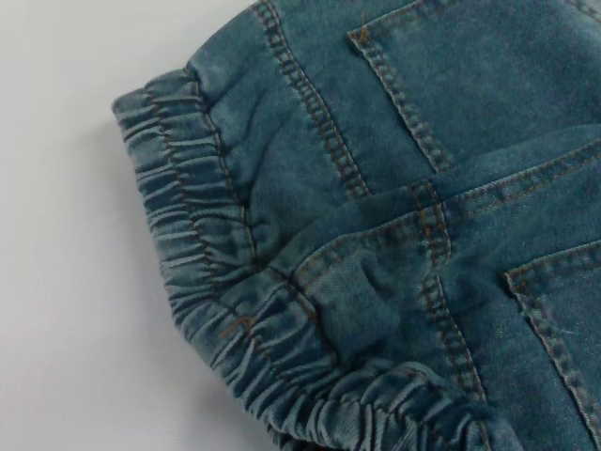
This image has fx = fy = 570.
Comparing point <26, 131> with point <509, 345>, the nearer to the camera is point <509, 345>.
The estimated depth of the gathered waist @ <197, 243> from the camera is 0.260 m.
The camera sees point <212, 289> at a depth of 0.254 m.
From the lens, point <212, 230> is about 0.263 m away.
